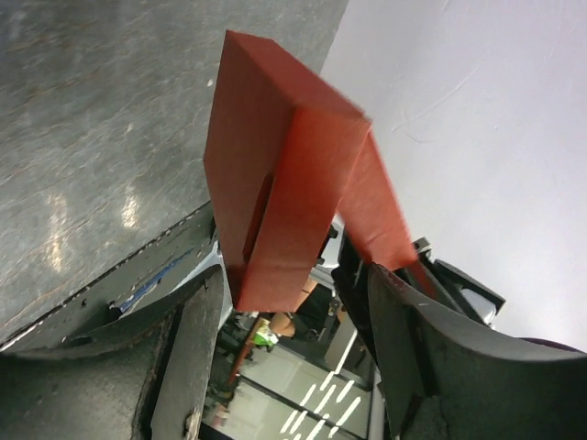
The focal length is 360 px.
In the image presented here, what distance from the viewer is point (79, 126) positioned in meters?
0.19

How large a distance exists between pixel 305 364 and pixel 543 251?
11.411 ft

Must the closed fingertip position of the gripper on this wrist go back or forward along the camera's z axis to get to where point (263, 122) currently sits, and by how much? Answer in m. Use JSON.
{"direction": "back", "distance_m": 0.034}

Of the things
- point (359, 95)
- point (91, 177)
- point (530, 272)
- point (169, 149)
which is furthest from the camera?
point (530, 272)

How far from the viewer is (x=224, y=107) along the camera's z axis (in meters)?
0.16

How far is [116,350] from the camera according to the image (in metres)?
0.06

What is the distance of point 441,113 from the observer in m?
0.72

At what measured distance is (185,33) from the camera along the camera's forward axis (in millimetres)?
236

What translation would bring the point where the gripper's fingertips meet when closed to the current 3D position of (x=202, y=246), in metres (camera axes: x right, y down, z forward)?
(-0.129, 0.015, 0.340)

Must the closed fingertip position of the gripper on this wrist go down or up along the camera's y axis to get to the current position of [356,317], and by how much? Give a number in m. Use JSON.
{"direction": "down", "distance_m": 0.048}

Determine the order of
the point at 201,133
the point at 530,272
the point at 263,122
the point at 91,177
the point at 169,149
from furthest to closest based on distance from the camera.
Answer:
the point at 530,272 → the point at 201,133 → the point at 169,149 → the point at 91,177 → the point at 263,122

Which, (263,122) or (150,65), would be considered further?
(150,65)

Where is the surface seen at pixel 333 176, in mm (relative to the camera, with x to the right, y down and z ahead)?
(10, -13, 109)

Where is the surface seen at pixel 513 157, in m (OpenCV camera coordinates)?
(0.434, -0.129, 0.724)

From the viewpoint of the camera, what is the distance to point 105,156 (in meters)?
0.22

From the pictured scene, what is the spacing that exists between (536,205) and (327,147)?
0.82m

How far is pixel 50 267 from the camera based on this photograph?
0.22 m

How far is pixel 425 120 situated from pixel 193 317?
73.2cm

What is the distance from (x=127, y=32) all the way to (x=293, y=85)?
131 millimetres

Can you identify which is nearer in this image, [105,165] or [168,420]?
[168,420]

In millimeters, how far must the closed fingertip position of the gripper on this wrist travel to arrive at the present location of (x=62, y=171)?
140

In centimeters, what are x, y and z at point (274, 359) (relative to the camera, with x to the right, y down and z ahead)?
(-26.6, 150.5, 388.2)

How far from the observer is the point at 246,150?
0.13 meters

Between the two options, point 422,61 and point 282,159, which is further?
point 422,61

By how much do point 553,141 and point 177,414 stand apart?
32.54 inches

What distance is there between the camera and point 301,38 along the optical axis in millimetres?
484

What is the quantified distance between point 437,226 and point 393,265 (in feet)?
2.23
